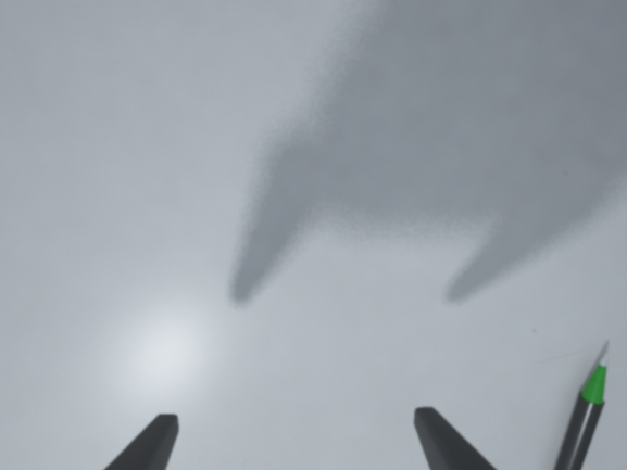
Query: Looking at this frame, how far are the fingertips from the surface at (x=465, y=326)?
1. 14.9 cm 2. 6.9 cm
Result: 2.
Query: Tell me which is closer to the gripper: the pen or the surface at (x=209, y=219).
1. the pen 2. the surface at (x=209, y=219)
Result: 2.
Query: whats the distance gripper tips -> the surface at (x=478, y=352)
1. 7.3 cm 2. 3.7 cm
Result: 1.
